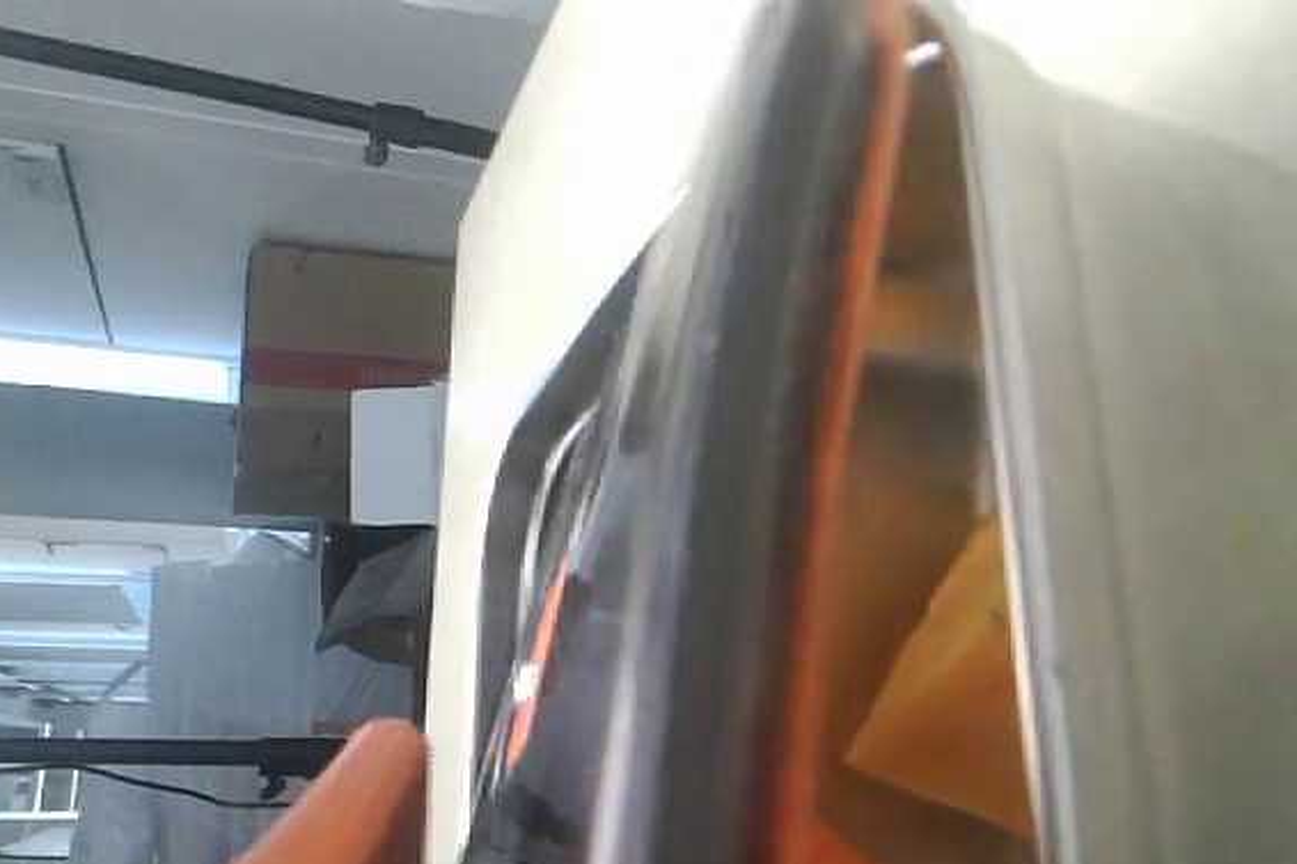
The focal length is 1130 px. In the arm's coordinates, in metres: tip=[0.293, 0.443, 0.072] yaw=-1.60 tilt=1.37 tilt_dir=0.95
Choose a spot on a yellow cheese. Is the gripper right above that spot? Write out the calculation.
Yellow cheese: at (954, 688)
Spot straight below the gripper: (1251, 809)
Gap right in the picture ~ 0.000 m
Gap up in the picture ~ 0.013 m
Picture right, in the arm's axes = (cos(yaw), sin(yaw)) = (cos(-1.60), sin(-1.60)) = (-0.029, -1.000)
Picture up, in the arm's axes = (-sin(yaw), cos(yaw)) = (1.000, -0.029)
Move = gap right * picture right + gap up * picture up = 0.000 * (-0.029, -1.000) + 0.013 * (1.000, -0.029) = (0.013, 0.000) m
Goal = tip + move = (0.293, 0.443) + (0.013, 0.000) = (0.306, 0.443) m
Length of the move = sqrt(0.013**2 + 0.000**2) = 0.013 m
Lined up (within 0.02 m)? 0.013 < 0.02, so yes
